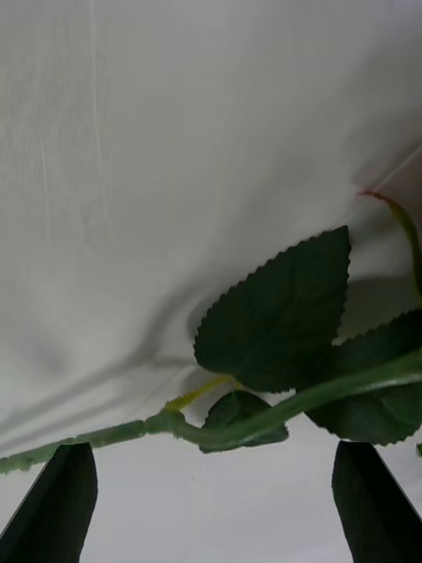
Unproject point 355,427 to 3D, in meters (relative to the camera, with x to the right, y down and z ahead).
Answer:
(0.044, 0.042, 0.101)

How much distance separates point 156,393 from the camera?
0.415 feet

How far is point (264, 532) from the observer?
0.890 ft

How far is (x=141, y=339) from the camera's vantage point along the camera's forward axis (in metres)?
0.107

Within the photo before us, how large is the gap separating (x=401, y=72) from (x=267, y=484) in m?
0.209

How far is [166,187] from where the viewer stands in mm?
75

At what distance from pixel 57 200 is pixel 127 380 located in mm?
69

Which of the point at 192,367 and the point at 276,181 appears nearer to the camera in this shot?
the point at 276,181

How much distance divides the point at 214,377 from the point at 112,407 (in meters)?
0.041

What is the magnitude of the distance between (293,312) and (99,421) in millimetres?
91

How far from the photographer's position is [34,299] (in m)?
0.092

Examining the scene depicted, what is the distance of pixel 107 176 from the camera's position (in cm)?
7.2

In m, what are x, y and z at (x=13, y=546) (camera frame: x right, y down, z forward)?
(-0.041, 0.056, 0.073)

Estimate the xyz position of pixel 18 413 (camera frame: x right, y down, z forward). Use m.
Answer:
(-0.069, 0.049, 0.126)

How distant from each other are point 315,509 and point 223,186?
0.261 m

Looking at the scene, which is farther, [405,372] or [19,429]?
[19,429]

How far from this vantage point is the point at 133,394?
12.5cm

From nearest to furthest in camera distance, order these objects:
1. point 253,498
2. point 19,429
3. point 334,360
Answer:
point 334,360, point 19,429, point 253,498

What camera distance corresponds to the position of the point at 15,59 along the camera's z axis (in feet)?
0.188

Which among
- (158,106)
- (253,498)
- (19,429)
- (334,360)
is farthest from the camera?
(253,498)

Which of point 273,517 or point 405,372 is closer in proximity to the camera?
point 405,372

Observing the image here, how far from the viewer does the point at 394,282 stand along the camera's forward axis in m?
0.102
